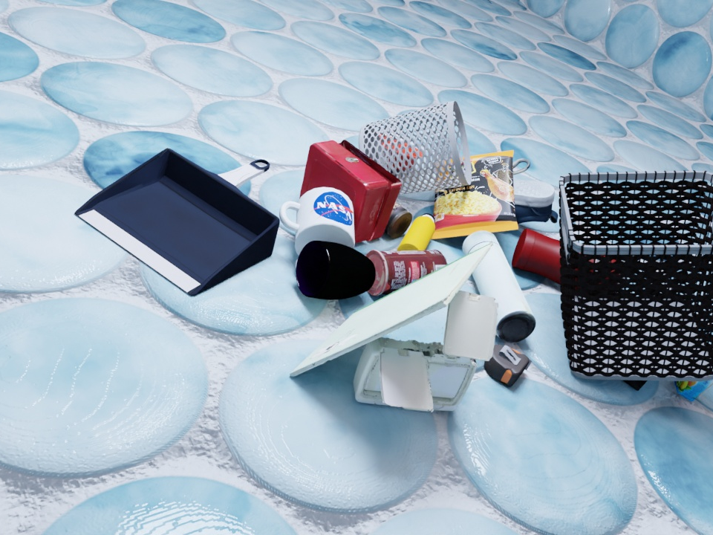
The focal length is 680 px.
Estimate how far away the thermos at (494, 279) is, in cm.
114.7
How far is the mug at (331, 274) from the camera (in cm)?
102.2
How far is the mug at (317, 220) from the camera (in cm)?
106.9
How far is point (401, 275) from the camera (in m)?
1.043
